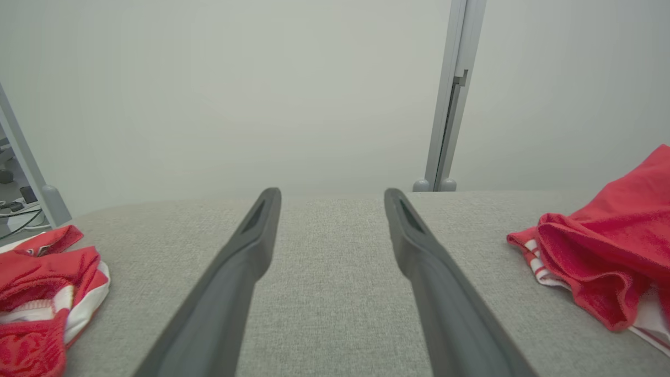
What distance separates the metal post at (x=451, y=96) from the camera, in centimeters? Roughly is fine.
Looks like 59cm.
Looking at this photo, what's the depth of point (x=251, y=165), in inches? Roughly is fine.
It's about 25in away.
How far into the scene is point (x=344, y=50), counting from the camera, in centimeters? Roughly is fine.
About 53cm from the camera.
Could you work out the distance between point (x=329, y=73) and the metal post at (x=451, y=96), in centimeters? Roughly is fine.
Best guess: 28cm.
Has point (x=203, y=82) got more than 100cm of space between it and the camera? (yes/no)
no
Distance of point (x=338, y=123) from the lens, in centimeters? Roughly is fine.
60cm.
